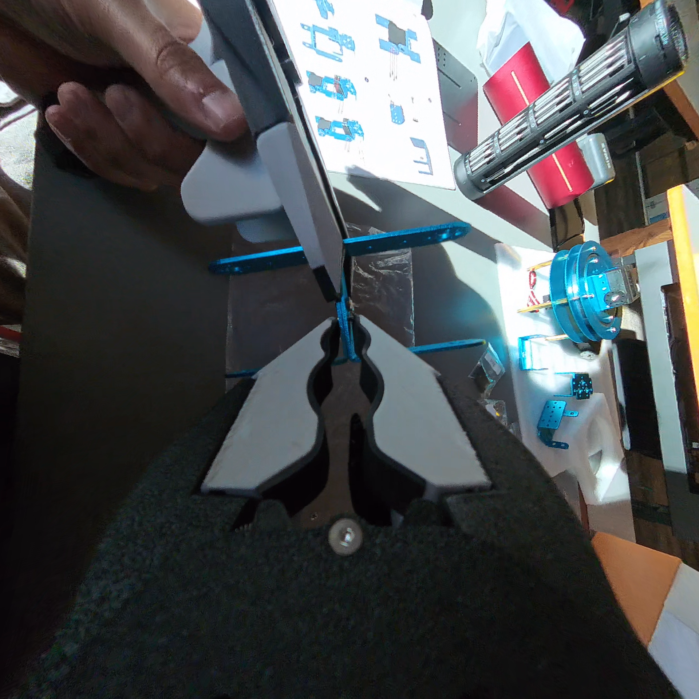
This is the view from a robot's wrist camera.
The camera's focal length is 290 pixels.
Query: In terms of distance from the camera, does the dark screwdriver-bit holder located at (567, 94) exceed the red case located at (560, 179)? Reply YES or NO.
Result: NO
Query: In terms of distance from the camera, does the blue round assembly located at (582, 291) exceed the spot at pixel (273, 133)? Reply YES or NO.
Result: YES
Query: In terms of distance from the camera, does the spot at pixel (181, 327) exceed the spot at pixel (268, 33)? Reply YES or NO.
Result: YES
Query: In terms of distance from the camera, does the spot at pixel (399, 215) exceed the spot at pixel (181, 502)? Reply YES or NO.
Result: YES
Query: In terms of distance from the camera, does the spot at pixel (672, 651) exceed the spot at pixel (599, 60)? Reply YES or NO.
Result: YES
Query: What's the spatial distance between the spot at pixel (181, 327) and the dark screwdriver-bit holder located at (567, 94) (centimetres)? Digits only.
Result: 37.5
